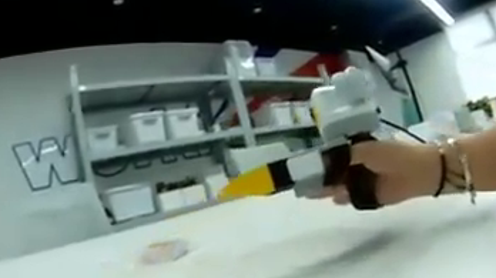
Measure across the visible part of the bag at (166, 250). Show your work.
Actual size ≈ 8.1 cm
Edge pixels: (142, 256), (188, 246)
Size in pixels = √((188 - 142)² + (256 - 246)²) = 47 px
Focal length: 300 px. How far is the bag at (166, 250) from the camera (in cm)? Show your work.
Distance from the camera = focal length × actual size / size in pixels = 300 × 8.1 / 47 = 51.7 cm
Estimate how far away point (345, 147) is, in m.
0.274
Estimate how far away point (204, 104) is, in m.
3.749
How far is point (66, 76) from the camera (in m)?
3.052
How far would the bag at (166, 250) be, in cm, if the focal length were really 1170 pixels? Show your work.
Distance from the camera = focal length × actual size / size in pixels = 1170 × 8.1 / 47 = 201.6 cm
